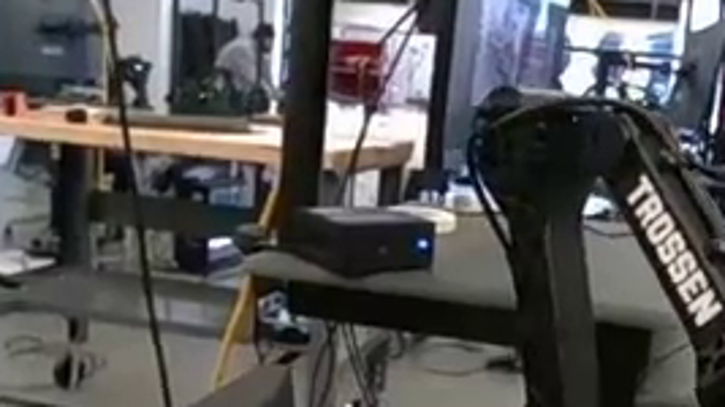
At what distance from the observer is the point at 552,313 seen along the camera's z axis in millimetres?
558

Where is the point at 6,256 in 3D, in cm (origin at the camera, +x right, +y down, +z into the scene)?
(-138.2, 21.4, 358.4)

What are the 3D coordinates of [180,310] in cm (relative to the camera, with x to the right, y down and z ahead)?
(-61.9, 37.5, 309.7)

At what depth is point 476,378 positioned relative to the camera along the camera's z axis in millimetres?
3669

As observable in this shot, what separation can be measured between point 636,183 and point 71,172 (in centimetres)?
301.7

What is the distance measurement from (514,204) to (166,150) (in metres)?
2.038

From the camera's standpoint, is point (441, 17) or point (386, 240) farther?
point (386, 240)

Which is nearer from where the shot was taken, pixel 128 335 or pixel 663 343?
pixel 663 343

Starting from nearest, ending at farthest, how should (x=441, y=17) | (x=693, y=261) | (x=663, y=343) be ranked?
(x=693, y=261) < (x=441, y=17) < (x=663, y=343)

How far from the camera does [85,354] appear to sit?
3579mm

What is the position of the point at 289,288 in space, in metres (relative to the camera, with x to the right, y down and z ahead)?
(-0.076, 0.093, 0.951)

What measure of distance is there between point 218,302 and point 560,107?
8.964ft

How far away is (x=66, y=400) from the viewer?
3205 mm

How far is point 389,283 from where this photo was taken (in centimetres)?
91.5

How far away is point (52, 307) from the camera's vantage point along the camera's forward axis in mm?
3072

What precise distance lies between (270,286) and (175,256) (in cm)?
268.5

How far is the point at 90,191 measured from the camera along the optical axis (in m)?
3.287

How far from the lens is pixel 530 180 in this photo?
55.9cm

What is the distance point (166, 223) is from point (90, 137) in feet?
2.522

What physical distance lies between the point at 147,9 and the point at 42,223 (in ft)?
6.111

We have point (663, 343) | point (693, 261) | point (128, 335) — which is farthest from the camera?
point (128, 335)

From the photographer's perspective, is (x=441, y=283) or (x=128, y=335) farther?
(x=128, y=335)

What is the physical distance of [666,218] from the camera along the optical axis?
19.00 inches
